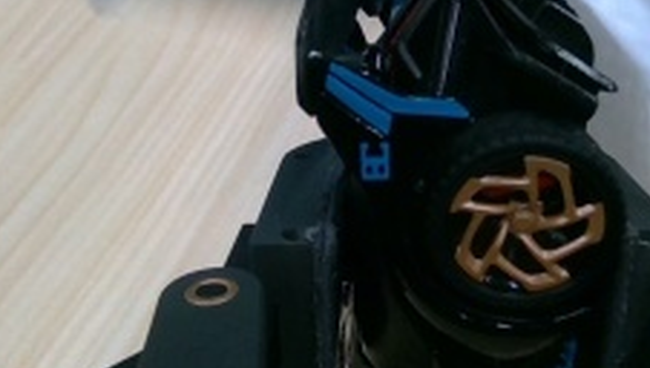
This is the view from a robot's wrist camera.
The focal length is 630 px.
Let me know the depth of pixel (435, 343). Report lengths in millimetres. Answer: 80 millimetres.
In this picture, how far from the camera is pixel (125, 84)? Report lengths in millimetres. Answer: 284 millimetres.
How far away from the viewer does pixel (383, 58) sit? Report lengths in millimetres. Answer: 82 millimetres.
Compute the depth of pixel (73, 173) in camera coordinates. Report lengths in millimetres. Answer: 260 millimetres.
